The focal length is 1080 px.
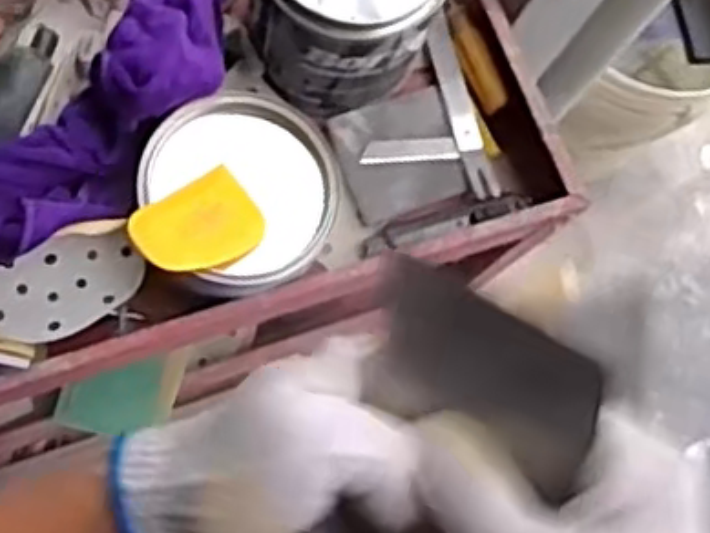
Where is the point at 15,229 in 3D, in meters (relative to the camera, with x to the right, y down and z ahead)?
(-0.238, -0.026, 0.738)

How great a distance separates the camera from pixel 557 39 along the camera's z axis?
1026mm

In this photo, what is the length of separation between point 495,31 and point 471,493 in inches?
26.01

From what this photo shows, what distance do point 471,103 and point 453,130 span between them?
1.22 inches

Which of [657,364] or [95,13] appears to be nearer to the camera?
[95,13]

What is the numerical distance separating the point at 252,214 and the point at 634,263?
104.5cm

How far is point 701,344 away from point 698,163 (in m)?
0.28

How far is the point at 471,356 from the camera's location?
36.0cm

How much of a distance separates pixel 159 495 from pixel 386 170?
60.2cm

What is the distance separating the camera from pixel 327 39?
2.773ft

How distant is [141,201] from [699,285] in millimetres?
1160

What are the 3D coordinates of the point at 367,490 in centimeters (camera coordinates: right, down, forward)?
(0.3, 7.1, 35.1)

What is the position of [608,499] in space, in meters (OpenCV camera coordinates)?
(0.075, 0.070, 0.343)

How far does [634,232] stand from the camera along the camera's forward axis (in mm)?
1738

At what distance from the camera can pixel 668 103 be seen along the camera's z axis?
1.46m

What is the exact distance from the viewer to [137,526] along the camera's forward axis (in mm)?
361

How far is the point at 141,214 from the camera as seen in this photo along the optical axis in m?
0.78

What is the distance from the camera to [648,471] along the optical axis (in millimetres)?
344

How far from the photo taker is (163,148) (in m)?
0.81
